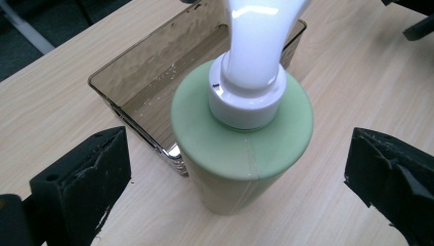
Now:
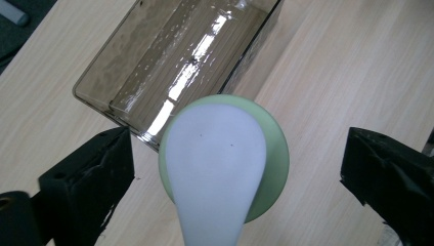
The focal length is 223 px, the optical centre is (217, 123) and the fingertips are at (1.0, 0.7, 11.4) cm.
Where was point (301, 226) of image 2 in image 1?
out of view
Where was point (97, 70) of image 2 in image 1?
[118, 68]
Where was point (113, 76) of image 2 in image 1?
[129, 82]
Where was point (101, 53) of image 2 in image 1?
[126, 54]
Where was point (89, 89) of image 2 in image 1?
[104, 85]
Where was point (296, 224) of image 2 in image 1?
out of view
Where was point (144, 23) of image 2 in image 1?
[170, 44]
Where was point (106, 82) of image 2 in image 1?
[121, 85]
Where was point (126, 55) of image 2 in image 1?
[147, 67]
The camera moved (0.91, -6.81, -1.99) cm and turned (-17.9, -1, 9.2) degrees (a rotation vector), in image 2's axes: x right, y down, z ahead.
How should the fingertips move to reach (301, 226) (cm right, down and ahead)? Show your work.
Same point in image 1: out of view, so can't triangulate
Estimated depth: about 29.2 cm
Right of the camera: about 11.1 cm
Down from the camera: about 13.6 cm
Offset = (right, down, depth) - fingertips = (11.1, 13.6, 29.2) - (1.0, 0.7, 11.4) = (10.1, 12.9, 17.8) cm
Between the fingers? no
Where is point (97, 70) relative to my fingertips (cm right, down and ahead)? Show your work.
Same point in image 1: (118, 68)
Lens distortion: small
With the camera's turn undone = (118, 68) rotated by (17.9, 1, -9.2) degrees = (96, 6)
Shift in y = 6 - 70 = -64 px
Pixels from centre = 6 - 123 = -117 px
Depth = (focal length * move down - pixels from centre * move ahead) / shift = (223 * (-6.81) - (-117) * (-1.99)) / (-64) = (-1518.63 - 232.83) / (-64) = -1751.46 / (-64) = 27.4 cm
Right of the camera = (x - centre x) * depth / focal length = (97 - 217) * 27.4 / 223 = -14.7 cm
Down from the camera = (y - centre y) * depth / focal length = (70 - 123) * 27.4 / 223 = -6.5 cm
Offset = (right, down, depth) - fingertips = (-14.7, -6.5, 27.4) - (1.0, 0.7, 11.4) = (-15.7, -7.2, 16.0) cm
Between the fingers? no
